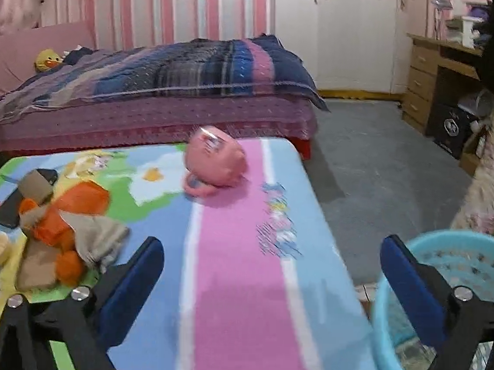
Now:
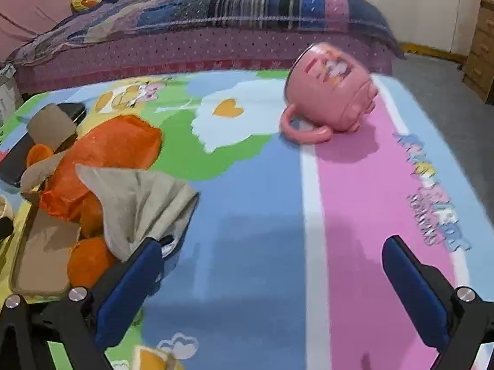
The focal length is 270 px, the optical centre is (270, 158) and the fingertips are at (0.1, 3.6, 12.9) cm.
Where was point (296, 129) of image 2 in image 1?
[192, 187]
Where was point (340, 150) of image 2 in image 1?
[220, 199]
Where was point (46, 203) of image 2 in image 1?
[39, 234]
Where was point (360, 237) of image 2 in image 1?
[218, 251]
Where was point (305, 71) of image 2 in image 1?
[195, 147]
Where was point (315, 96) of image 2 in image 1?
[201, 164]
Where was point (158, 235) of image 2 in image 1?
[105, 249]
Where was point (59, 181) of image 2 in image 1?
[48, 221]
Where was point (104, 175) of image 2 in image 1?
[76, 217]
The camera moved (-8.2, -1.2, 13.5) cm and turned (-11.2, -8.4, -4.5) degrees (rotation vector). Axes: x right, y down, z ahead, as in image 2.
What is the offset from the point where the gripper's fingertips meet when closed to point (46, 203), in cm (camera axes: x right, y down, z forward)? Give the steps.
In image 1: (39, 234)
Lens distortion: too large to triangulate
Depth by eye ≈ 15.4 cm
Right of the camera ≈ -17.6 cm
Down from the camera ≈ 3.5 cm
From the fingertips = (right, down, depth) − fingertips = (-17.6, 3.5, 15.4) − (0.1, 3.6, 12.9) = (-17.7, -0.1, 2.5) cm
Would the fingertips close on that exact spot? no
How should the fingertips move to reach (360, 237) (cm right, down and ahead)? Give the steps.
In image 1: (218, 251)
Lens distortion: too large to triangulate
Depth by eye ≈ 17.2 cm
Right of the camera ≈ 6.1 cm
Down from the camera ≈ 5.4 cm
From the fingertips = (right, down, depth) − fingertips = (6.1, 5.4, 17.2) − (0.1, 3.6, 12.9) = (6.0, 1.8, 4.3) cm
Would the fingertips close on that exact spot? no
